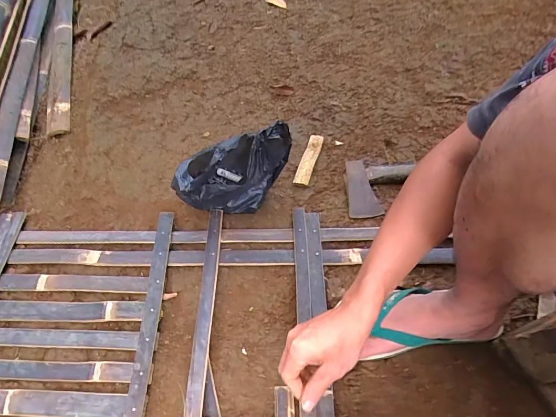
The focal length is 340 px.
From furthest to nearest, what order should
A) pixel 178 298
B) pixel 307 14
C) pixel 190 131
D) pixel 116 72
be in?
1. pixel 307 14
2. pixel 116 72
3. pixel 190 131
4. pixel 178 298

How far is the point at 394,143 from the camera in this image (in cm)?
79.6

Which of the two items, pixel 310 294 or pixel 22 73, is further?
pixel 22 73

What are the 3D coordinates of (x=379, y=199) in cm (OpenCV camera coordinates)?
(20.1, -1.7, 71.2)

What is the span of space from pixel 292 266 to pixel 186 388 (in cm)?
26.6

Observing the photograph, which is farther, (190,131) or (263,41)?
(263,41)

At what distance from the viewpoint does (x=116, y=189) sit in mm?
713

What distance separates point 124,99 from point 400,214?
0.737 meters

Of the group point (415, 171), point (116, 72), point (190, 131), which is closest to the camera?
point (415, 171)

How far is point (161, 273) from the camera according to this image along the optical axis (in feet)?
1.917

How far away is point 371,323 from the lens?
0.425 m

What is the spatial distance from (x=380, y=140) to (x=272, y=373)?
543 millimetres

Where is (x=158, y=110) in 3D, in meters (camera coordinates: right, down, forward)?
(-0.305, -0.250, 0.840)

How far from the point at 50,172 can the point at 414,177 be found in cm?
76.1

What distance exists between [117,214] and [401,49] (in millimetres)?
848

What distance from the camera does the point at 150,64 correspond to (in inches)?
36.11

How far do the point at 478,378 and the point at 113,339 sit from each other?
57.5cm

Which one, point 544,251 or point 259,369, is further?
point 259,369

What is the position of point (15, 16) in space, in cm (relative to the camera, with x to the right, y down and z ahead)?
(-76.6, -56.3, 92.0)

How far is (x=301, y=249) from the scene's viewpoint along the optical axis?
62.7cm

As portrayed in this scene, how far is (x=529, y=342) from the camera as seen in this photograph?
0.509 m

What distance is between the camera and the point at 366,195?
0.702 metres

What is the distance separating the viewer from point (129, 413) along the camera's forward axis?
481 millimetres
